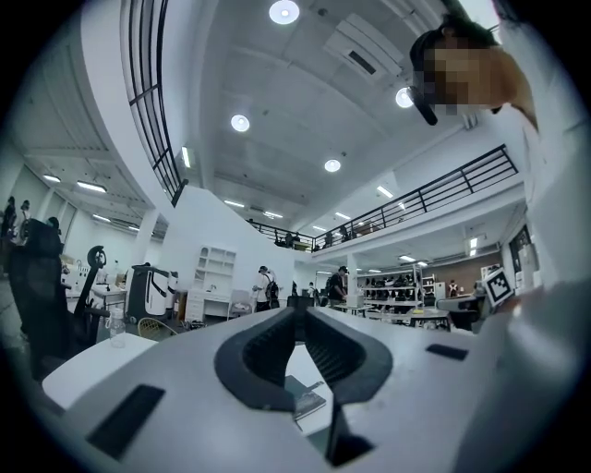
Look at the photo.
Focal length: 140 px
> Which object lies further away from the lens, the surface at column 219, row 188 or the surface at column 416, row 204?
The surface at column 219, row 188.
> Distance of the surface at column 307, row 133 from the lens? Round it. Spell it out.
Four hundred twenty-two centimetres.
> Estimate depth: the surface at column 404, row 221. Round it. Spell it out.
Three hundred eighteen centimetres.
